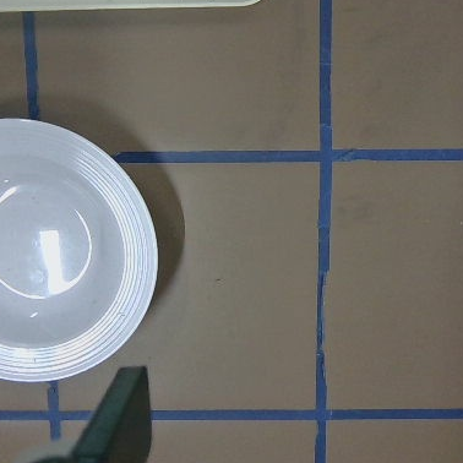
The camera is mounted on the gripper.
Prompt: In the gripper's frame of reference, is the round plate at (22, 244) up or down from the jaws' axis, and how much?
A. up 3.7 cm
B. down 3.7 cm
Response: B

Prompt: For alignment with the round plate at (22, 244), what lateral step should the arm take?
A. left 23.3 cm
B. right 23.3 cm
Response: A

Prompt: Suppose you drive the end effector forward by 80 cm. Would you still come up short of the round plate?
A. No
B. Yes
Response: A

